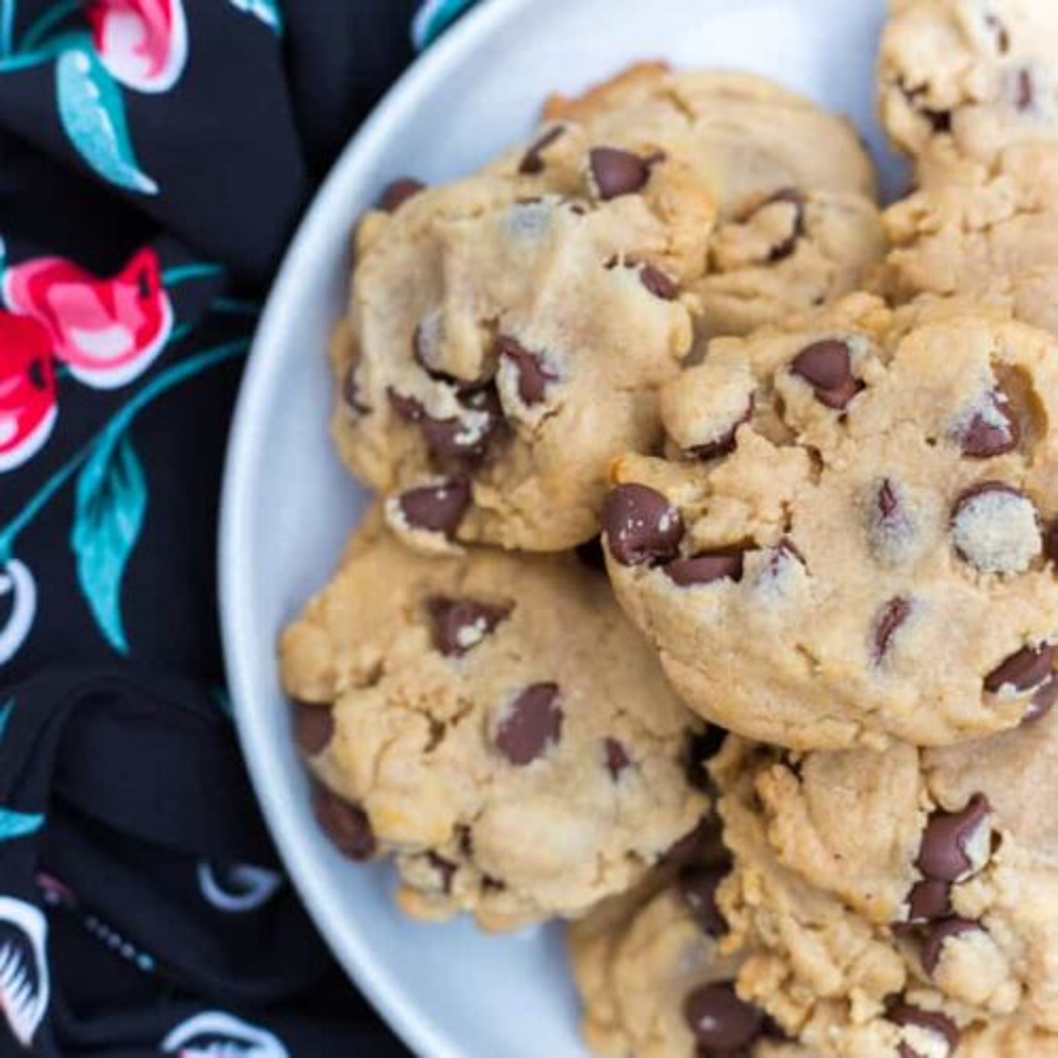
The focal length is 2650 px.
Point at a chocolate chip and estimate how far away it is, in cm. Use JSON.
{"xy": [953, 841], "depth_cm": 32.1}
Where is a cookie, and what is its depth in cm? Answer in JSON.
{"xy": [489, 731], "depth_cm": 34.7}
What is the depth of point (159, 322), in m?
0.363
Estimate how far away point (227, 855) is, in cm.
37.9
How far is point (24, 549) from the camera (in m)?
0.371
